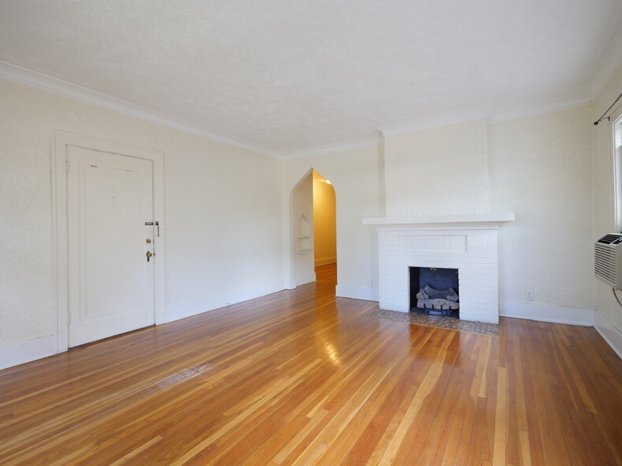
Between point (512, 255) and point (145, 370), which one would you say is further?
point (512, 255)

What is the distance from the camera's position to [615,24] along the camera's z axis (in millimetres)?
2202

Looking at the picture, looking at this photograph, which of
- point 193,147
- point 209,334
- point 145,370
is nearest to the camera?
point 145,370

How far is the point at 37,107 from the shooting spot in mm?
2694

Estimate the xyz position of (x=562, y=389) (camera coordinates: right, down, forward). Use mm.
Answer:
(1774, 1109, 2119)

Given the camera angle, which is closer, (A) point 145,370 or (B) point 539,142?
(A) point 145,370

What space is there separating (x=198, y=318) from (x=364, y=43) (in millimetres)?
3641

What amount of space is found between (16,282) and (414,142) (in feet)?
15.5

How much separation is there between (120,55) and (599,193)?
484cm

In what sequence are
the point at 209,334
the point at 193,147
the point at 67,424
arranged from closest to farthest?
the point at 67,424, the point at 209,334, the point at 193,147

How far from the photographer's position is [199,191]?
4.18m

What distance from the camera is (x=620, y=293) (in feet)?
8.74

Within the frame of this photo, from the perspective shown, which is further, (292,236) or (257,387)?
(292,236)

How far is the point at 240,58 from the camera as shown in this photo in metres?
2.48

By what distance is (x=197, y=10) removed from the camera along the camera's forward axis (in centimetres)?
194

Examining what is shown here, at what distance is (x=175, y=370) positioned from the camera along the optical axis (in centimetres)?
246

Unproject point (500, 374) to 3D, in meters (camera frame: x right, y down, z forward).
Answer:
(1.48, 1.11, 2.34)

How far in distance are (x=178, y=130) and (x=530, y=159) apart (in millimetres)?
4548

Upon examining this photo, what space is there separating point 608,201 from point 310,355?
323cm

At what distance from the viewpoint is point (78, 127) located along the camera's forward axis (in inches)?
116

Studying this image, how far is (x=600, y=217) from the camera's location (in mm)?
3189

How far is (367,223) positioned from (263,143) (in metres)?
2.23

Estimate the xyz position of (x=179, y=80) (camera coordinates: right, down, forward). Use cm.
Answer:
(-127, -148, 281)
